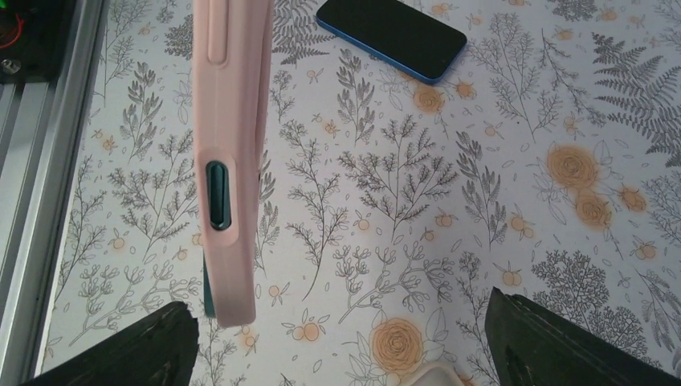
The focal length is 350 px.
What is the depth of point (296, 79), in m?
0.336
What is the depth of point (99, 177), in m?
0.303
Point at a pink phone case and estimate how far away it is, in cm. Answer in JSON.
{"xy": [233, 22], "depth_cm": 6.8}
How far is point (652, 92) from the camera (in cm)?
33.4
